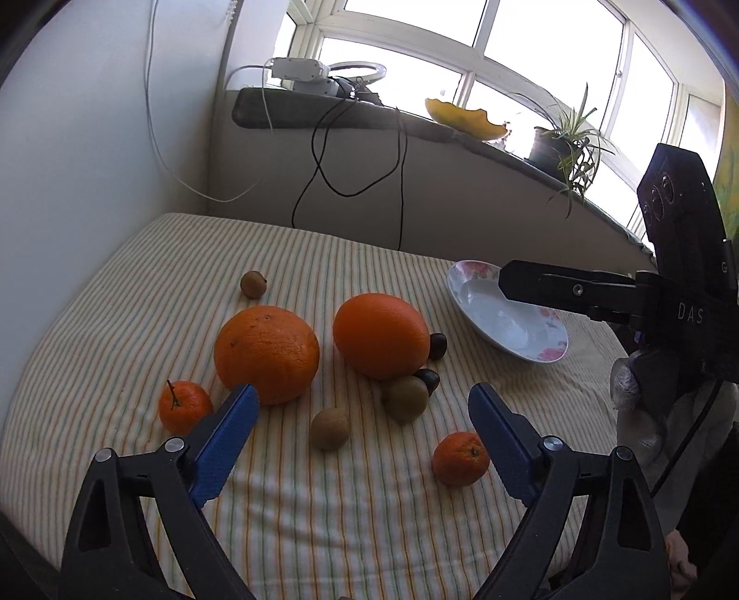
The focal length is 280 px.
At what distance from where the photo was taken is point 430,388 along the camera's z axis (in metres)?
0.211

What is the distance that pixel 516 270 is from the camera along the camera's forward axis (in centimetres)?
12.2

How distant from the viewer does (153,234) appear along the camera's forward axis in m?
0.292

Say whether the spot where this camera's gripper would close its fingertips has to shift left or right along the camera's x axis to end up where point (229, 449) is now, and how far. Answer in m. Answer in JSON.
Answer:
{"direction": "left", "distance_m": 0.045}

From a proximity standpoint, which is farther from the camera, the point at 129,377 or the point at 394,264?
the point at 394,264

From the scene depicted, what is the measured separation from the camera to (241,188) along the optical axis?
0.496 m

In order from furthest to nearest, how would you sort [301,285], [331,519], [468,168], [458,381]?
[468,168], [301,285], [458,381], [331,519]

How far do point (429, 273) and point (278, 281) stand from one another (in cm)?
19.7

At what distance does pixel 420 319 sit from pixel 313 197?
16.08 inches

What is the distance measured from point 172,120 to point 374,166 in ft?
1.211

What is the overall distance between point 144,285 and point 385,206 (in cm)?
45.2

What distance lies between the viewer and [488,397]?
0.094 m

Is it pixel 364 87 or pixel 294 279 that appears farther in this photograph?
pixel 364 87

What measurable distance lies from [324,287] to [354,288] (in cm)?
3.3

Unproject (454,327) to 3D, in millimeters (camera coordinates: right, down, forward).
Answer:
(98, 22, 301)

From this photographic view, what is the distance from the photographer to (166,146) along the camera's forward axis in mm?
298

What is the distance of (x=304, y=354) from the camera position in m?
0.170

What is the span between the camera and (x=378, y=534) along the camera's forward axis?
0.129 meters

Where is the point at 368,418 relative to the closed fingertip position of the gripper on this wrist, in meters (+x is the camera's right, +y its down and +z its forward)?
(0.003, 0.045, 0.062)

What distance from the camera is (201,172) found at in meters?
0.439

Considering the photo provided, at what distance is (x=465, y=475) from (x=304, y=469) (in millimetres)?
101

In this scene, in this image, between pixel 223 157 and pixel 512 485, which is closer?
pixel 512 485

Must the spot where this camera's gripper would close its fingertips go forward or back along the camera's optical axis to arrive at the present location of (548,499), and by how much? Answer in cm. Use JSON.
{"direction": "back", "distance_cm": 8.6}

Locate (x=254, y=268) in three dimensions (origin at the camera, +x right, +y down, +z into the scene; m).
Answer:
(-0.120, -0.041, 0.291)

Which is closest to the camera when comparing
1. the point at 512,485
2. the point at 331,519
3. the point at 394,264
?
the point at 512,485

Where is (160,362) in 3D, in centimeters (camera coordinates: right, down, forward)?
(-15.8, 4.3, 17.6)

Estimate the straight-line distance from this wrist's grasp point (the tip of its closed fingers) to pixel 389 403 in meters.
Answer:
0.068
